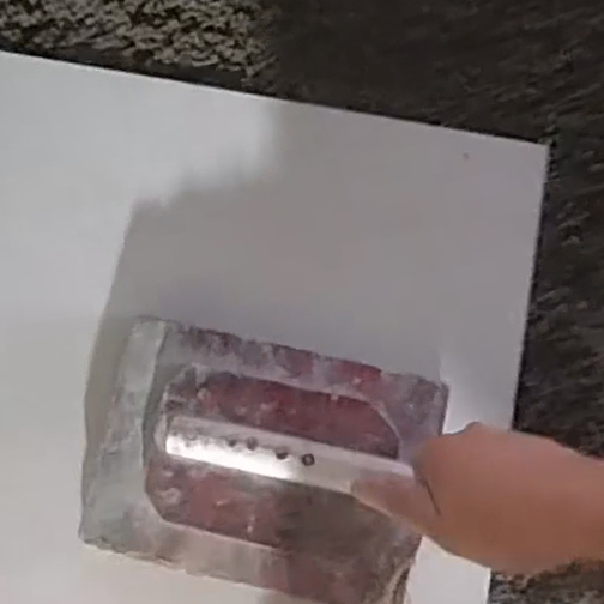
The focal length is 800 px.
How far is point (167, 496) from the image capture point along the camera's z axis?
20.17 inches

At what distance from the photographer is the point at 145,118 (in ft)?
2.00

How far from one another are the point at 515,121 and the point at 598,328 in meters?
0.17

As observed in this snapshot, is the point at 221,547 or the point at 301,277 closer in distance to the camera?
the point at 221,547

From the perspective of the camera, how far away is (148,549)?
0.52m

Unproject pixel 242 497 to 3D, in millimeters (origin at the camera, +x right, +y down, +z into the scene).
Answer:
(-38, 124, 508)

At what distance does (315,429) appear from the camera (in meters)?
0.51

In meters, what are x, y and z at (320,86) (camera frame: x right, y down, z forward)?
(0.015, -0.169, 0.629)

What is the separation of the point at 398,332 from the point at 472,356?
0.186 ft

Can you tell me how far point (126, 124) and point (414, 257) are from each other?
0.794 ft

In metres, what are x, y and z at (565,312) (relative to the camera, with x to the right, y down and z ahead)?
(0.191, 0.007, 0.584)

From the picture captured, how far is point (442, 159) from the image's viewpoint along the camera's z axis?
0.61 meters

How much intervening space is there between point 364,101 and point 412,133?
0.05m

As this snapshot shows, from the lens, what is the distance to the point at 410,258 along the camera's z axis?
0.61 meters

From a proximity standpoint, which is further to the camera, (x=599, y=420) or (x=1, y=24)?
(x=1, y=24)

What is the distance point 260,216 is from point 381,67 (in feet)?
0.50

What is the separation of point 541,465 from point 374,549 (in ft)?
0.48

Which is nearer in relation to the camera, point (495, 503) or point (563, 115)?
point (495, 503)

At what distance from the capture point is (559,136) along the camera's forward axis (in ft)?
2.01

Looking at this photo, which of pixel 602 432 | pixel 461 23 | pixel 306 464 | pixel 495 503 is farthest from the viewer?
pixel 461 23

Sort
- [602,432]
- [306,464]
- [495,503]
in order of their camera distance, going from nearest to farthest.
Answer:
[495,503], [306,464], [602,432]

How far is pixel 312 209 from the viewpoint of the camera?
619mm

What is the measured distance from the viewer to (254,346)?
0.55 metres
